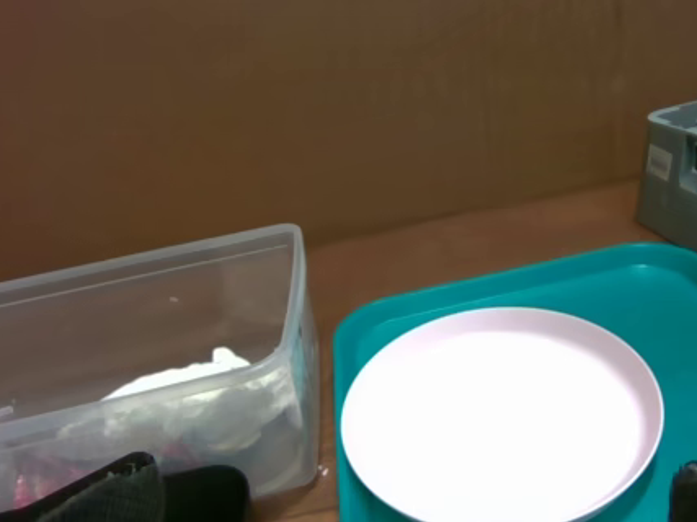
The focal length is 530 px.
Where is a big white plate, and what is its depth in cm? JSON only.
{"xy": [503, 410], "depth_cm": 33.2}
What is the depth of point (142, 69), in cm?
51.1
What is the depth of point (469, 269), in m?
0.506
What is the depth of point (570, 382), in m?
0.340
